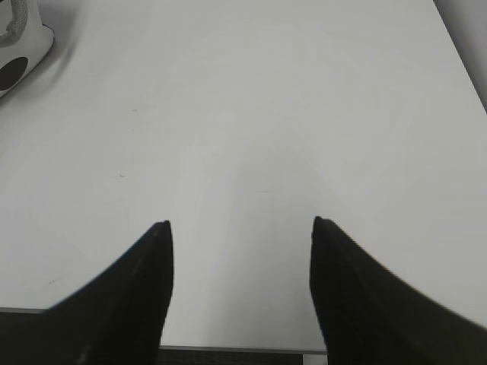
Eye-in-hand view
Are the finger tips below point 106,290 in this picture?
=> No.
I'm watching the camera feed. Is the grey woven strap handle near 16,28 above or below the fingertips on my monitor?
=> Above.
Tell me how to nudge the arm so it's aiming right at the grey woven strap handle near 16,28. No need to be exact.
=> Left: 24 centimeters, up: 4 centimeters.
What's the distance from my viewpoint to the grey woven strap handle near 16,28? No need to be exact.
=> About 41 centimeters.
